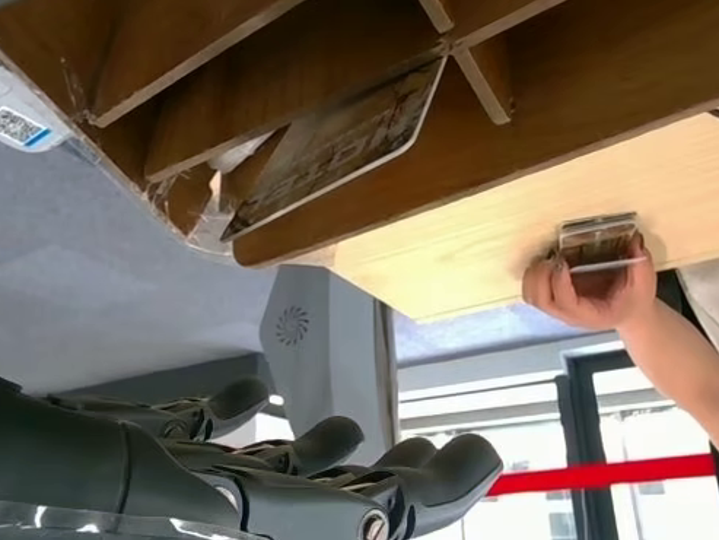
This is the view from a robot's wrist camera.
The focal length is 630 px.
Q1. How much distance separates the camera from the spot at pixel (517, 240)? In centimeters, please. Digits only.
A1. 50.7

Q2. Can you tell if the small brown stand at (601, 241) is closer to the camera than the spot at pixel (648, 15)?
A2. No.

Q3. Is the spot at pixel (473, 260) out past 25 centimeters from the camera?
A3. Yes.

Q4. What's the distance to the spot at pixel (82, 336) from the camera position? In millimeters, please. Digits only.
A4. 3001

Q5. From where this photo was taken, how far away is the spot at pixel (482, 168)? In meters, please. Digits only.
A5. 0.132

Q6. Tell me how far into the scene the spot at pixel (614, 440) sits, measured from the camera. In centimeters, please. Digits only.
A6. 355.8

